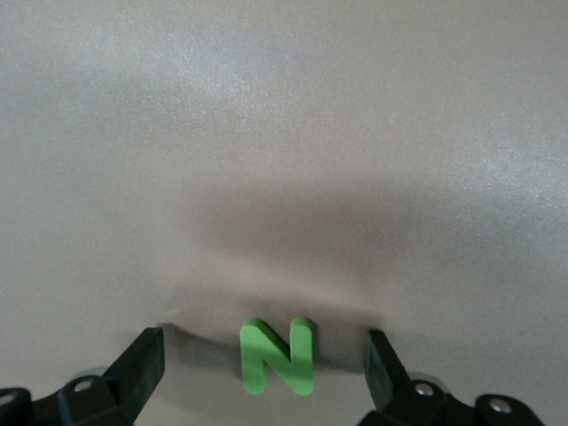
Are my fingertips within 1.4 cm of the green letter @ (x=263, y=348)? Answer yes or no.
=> No
